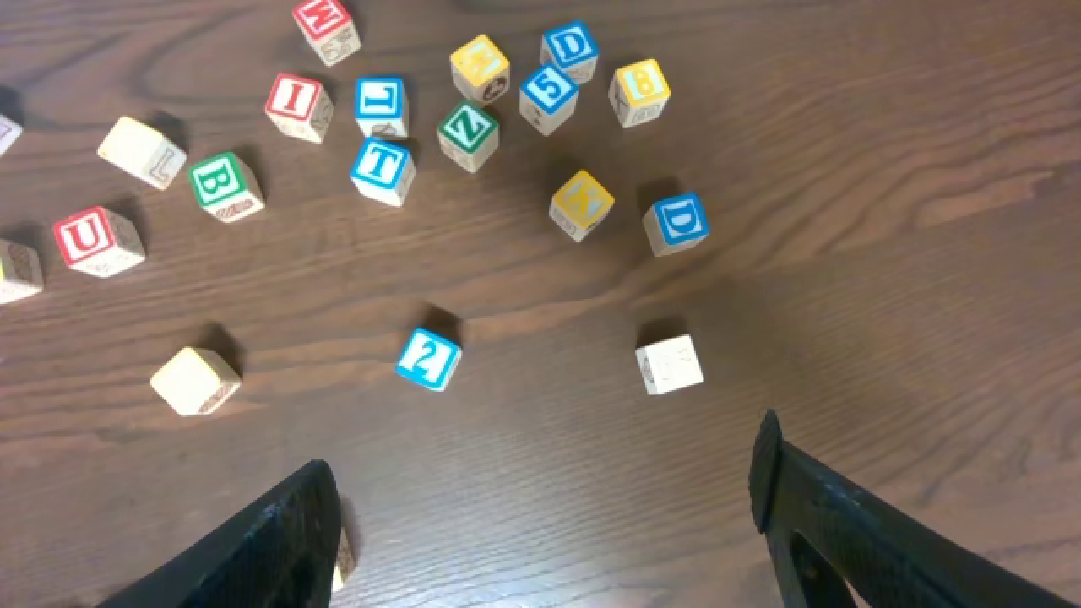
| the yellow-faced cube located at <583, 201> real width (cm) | 3.7 |
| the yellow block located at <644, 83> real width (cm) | 3.0 |
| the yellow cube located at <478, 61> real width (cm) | 3.8 |
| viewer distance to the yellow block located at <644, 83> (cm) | 37.0 |
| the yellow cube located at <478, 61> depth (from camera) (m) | 0.367 |
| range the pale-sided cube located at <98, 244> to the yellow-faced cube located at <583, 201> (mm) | 299 |
